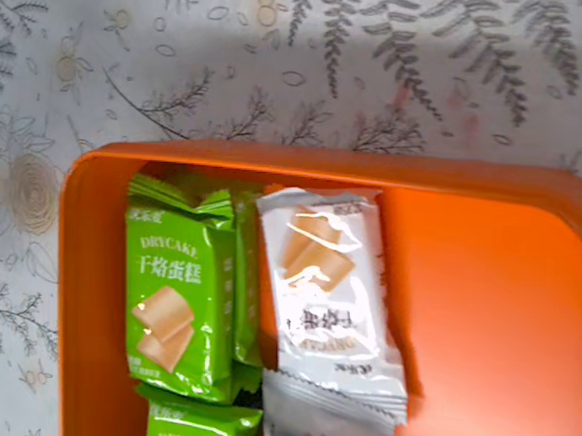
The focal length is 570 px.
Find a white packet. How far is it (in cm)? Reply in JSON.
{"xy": [325, 234], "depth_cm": 20.5}
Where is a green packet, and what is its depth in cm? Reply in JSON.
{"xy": [190, 430], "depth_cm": 22.0}
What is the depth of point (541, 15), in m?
0.191
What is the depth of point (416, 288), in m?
0.212
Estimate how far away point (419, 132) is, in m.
0.210
